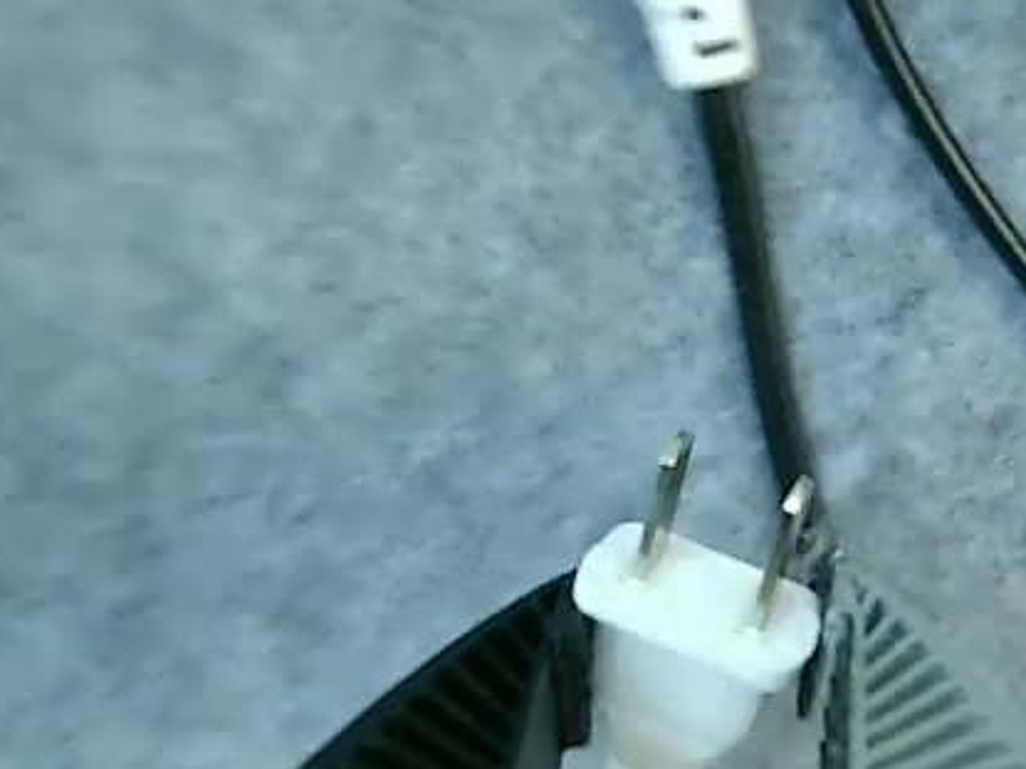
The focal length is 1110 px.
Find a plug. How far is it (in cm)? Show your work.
Pixel: (703, 634)
Edges: (580, 567), (761, 701)
Size in pixels = √((761 - 580)² + (701 - 567)²) = 225 px
True size ≈ 2.4 cm
Depth = focal length · true size / size in pixels = 1110 · 2.4 / 225 = 11.8 cm
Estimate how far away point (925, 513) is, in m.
0.150
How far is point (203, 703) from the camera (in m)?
0.169
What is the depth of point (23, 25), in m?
0.127
